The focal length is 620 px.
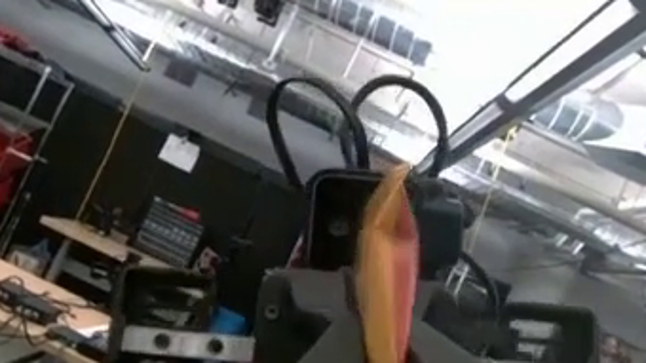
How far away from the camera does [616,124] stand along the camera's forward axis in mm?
3957

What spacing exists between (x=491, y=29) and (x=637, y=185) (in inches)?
72.23

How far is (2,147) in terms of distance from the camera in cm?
448.1

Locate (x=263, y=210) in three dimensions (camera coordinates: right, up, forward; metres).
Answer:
(-0.467, -0.230, 4.827)

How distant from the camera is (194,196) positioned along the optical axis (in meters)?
4.80

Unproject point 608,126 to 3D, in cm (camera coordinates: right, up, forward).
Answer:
(182.6, 34.6, 395.5)

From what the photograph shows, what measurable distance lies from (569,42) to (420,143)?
233.9cm

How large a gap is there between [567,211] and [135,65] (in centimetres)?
362.0

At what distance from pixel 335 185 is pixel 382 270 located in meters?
0.17

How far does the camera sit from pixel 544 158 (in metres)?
4.75

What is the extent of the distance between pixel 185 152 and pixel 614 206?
10.976 ft

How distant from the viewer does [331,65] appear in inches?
180.31

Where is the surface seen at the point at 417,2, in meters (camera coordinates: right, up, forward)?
(0.589, 1.107, 3.969)

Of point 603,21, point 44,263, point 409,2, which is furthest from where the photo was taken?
point 44,263

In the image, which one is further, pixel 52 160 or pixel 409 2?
pixel 52 160

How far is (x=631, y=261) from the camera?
16.337 feet

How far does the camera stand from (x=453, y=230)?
26.7 cm

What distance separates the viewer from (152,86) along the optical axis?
4.98 meters

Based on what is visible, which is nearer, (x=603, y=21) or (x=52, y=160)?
(x=603, y=21)

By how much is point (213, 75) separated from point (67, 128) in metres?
1.20

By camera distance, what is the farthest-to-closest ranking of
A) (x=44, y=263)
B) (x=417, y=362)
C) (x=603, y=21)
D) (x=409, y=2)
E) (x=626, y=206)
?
(x=626, y=206) > (x=44, y=263) > (x=409, y=2) > (x=603, y=21) > (x=417, y=362)

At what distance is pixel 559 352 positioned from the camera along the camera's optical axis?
237 millimetres

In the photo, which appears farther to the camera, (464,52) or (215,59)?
(215,59)
